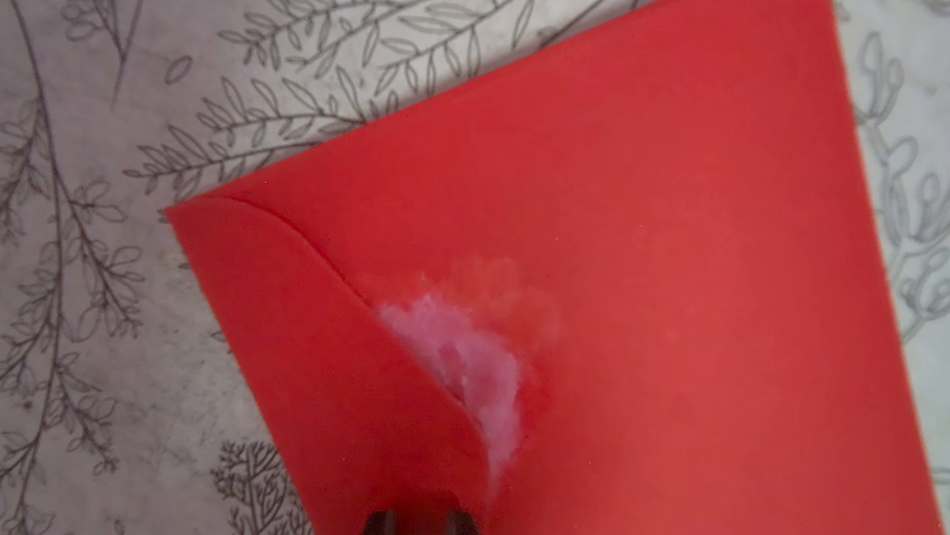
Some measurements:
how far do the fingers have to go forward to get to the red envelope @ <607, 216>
1.5 cm
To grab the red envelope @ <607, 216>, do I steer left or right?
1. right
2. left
1. right
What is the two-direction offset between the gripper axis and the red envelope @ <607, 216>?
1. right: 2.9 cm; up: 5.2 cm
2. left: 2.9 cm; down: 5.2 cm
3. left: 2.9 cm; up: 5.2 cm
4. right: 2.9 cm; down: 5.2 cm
1. right: 2.9 cm; up: 5.2 cm
